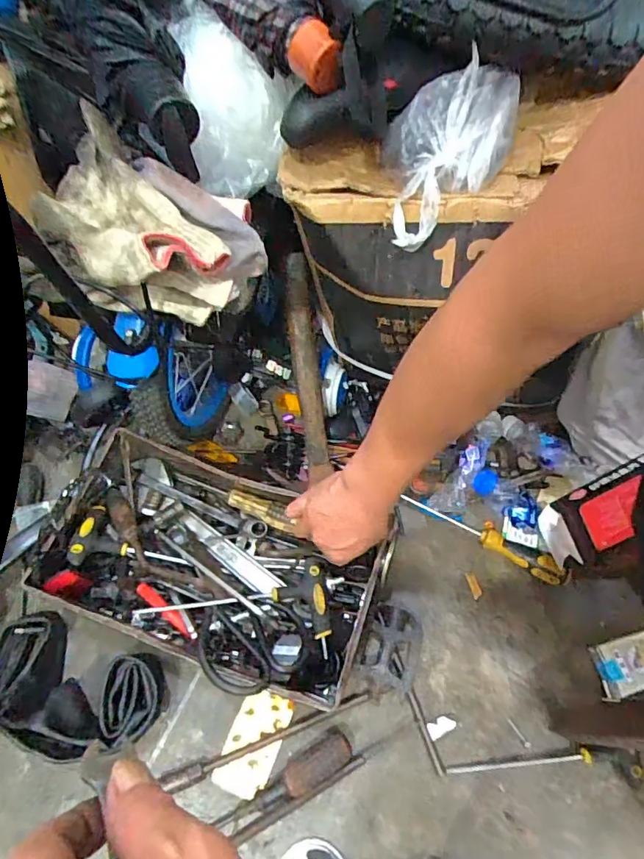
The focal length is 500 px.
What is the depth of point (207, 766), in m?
0.553
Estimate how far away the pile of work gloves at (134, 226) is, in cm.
42.9
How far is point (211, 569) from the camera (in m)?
0.545
